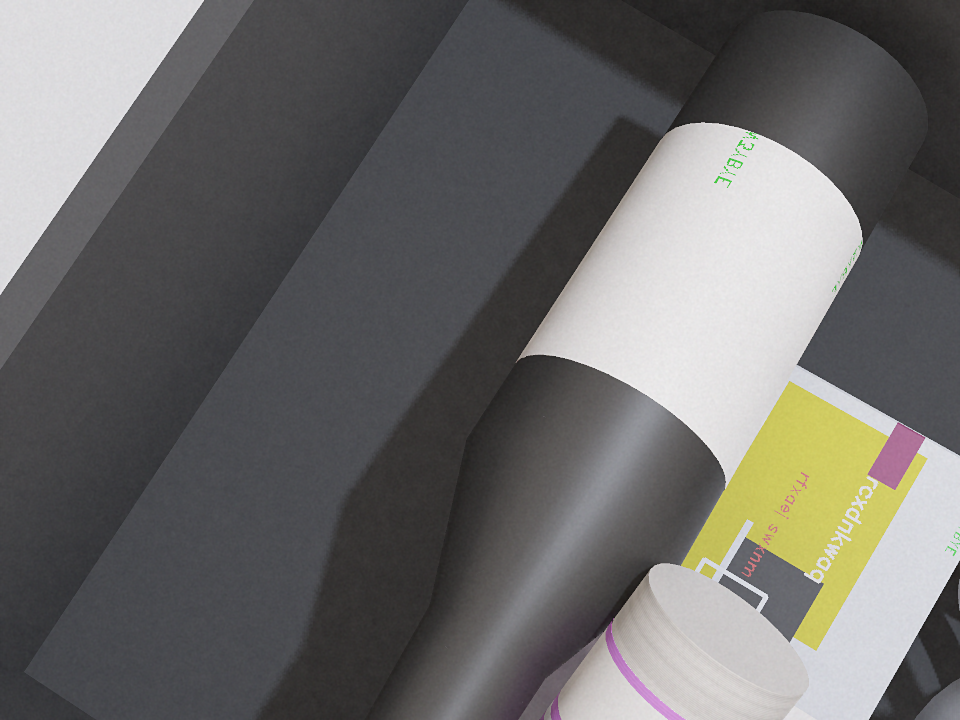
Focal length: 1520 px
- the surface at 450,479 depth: 18.6 inches
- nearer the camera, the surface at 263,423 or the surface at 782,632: The surface at 782,632
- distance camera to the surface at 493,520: 13.6 inches
